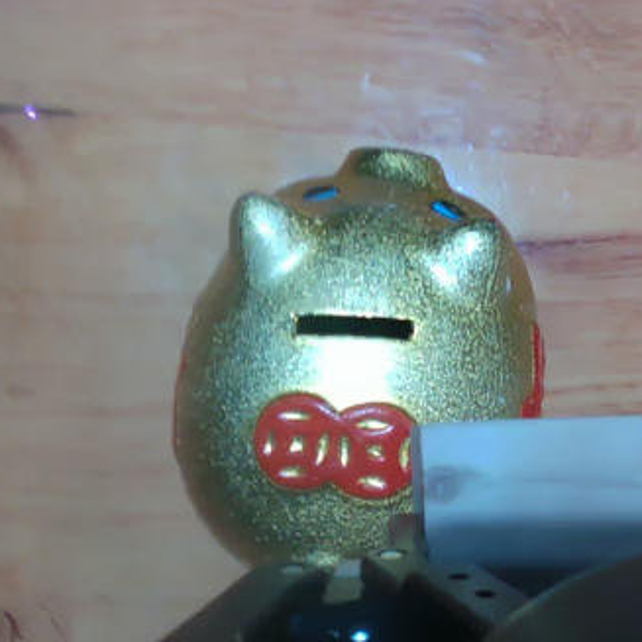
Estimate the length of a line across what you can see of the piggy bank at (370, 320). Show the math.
Physical span ≈ 13.1 cm
Opposite edges: (185, 478), (494, 217)
Span in the image = √((494 − 185)² + (478 − 217)²) = 404 px
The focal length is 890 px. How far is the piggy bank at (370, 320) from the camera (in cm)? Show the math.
Depth = focal length × physical span / span in the image = 890 × 13.1 / 404 = 28.9 cm
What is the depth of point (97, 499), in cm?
39.1
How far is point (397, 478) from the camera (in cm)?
26.4
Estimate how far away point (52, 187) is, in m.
0.391
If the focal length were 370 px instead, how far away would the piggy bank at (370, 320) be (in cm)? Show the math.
Depth = focal length × physical span / span in the image = 370 × 13.1 / 404 = 12.0 cm
